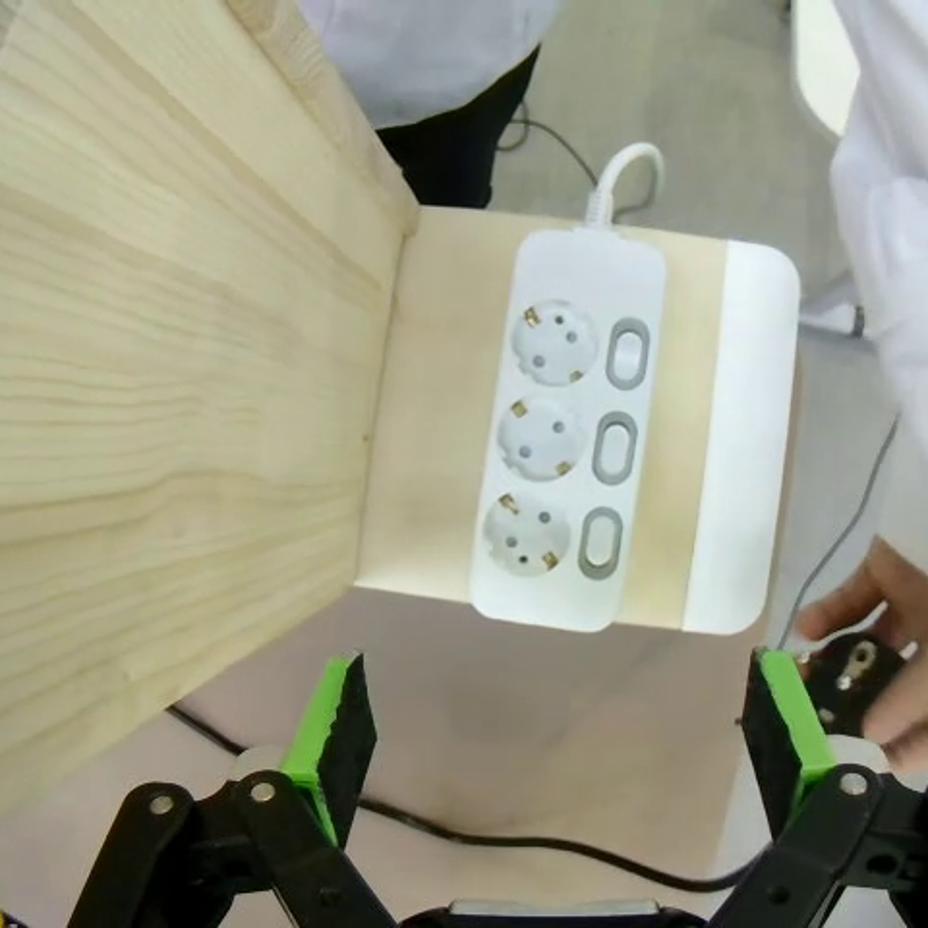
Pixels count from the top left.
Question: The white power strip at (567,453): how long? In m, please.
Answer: Roughly 0.178 m.

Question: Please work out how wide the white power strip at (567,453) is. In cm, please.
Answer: Roughly 6.8 cm.

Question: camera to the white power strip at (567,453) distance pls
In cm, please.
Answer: Roughly 30.4 cm.

